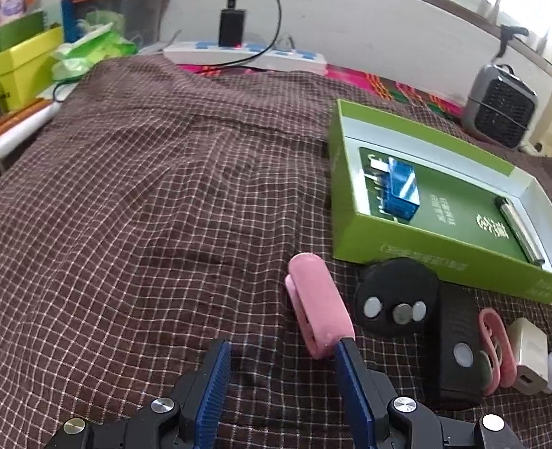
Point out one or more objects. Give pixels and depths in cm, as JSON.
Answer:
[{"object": "pink clip", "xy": [320, 311], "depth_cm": 12.2}, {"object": "black fob", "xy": [460, 352], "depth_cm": 11.5}, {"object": "green-and-white box", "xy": [445, 248], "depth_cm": 14.4}, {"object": "black round remote", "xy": [396, 298], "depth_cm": 13.3}]

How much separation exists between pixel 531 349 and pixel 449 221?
0.377 feet

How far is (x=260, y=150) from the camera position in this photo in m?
0.240

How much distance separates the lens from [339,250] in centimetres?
15.7

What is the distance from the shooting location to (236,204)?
190 mm

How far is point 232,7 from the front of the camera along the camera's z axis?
1.289 feet

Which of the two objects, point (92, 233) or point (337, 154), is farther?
point (337, 154)

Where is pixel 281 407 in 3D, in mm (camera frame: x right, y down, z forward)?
(2, 73, 106)

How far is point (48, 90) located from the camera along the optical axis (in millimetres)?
331

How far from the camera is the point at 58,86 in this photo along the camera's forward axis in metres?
0.335

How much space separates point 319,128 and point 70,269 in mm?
232

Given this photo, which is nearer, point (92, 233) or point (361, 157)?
point (92, 233)

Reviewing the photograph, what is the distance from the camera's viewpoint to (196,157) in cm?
21.2

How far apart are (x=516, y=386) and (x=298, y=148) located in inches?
9.42

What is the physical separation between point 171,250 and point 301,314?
78mm

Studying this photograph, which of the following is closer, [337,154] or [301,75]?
[337,154]

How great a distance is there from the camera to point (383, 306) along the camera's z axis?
13.2 cm

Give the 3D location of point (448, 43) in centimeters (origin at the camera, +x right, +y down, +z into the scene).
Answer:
(34.3, -38.4, 47.1)
